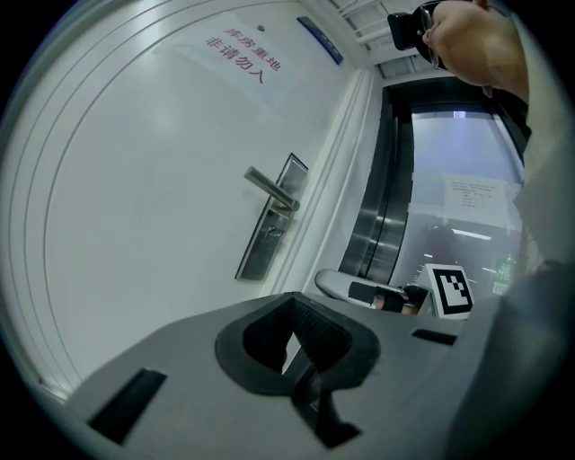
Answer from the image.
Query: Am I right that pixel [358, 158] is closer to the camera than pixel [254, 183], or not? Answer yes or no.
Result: No
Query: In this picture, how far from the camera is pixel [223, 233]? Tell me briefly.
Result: Close to 25.5 cm.
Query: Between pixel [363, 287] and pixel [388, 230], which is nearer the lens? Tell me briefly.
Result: It looks like pixel [363, 287] is nearer.
